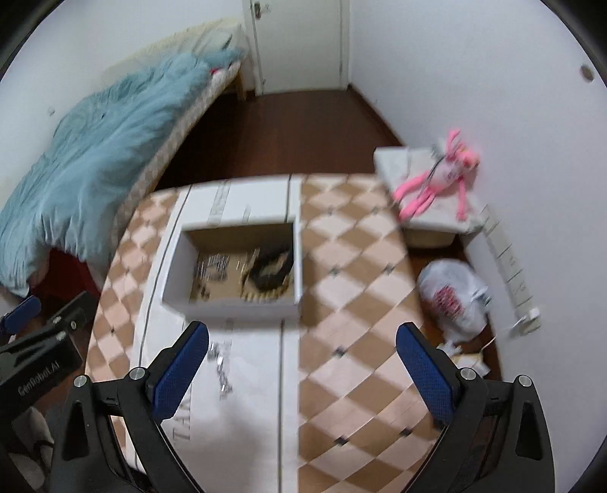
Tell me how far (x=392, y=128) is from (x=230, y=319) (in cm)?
148.0

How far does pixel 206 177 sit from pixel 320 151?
66.6 centimetres

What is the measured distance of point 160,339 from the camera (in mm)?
293

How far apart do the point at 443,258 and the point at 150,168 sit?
107.9 centimetres

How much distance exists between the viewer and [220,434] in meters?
0.22

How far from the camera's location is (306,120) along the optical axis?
1.49m

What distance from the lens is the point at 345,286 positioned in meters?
0.33

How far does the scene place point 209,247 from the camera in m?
0.35

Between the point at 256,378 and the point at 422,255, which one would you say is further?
the point at 422,255

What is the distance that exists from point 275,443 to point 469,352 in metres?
0.74

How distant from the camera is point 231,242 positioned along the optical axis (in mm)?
345

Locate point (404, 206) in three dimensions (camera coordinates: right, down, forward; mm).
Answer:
(343, -173, 720)

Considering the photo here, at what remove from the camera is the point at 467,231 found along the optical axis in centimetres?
68.1

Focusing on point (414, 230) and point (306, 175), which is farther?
point (306, 175)

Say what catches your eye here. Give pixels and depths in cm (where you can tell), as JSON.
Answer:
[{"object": "blue blanket", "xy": [87, 144]}, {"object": "table", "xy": [360, 284], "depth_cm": 32.9}, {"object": "pink plush toy", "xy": [436, 182], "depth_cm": 70.9}, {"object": "small silver chain", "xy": [222, 364]}, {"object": "white plastic bag", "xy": [453, 296], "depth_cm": 56.6}, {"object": "white printed sheet", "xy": [243, 398], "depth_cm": 25.2}]

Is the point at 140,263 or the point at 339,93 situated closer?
the point at 140,263

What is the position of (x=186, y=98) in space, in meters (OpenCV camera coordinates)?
(-0.484, -0.670, 0.724)

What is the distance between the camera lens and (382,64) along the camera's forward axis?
3.496 feet
